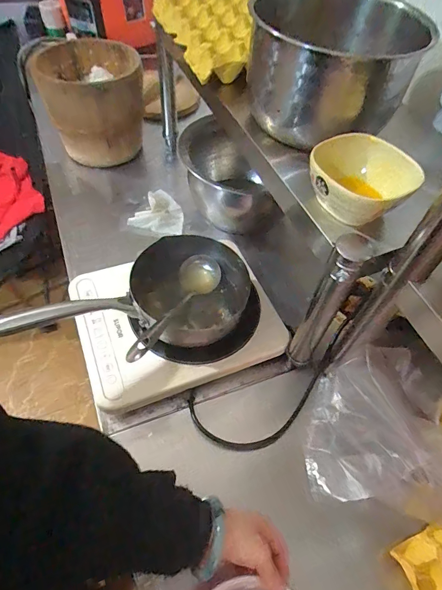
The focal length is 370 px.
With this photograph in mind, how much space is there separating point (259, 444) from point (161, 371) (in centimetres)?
17.3

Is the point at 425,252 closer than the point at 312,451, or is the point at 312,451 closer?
the point at 425,252

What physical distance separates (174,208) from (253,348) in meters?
0.37

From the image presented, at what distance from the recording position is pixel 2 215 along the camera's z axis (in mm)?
1233

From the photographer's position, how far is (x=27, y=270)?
1.18 meters

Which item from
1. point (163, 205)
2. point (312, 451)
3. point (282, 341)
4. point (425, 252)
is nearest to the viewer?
point (425, 252)

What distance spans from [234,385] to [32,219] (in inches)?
38.07

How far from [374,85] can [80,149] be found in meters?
0.66

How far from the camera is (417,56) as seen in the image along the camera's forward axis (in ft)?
1.33

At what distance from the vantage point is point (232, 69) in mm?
561

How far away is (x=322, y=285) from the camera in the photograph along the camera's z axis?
1.451 feet

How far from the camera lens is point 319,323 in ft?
1.60

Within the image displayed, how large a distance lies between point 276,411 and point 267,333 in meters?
0.14

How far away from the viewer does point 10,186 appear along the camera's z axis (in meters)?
1.24

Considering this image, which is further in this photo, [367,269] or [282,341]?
[282,341]

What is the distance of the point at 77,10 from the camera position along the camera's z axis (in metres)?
1.06

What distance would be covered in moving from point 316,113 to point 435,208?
22.0 centimetres

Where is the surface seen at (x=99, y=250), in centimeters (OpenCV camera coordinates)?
(-22.8, -8.3, 69.1)

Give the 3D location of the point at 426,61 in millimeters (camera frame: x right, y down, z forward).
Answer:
(307, -347, 550)

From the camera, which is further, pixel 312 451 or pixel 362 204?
pixel 312 451

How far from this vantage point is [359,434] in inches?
18.22

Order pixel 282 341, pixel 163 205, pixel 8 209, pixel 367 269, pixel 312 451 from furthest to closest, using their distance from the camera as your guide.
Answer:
pixel 8 209 > pixel 163 205 > pixel 282 341 > pixel 312 451 > pixel 367 269

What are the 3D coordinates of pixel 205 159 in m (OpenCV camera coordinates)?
(-0.034, -0.307, 0.835)
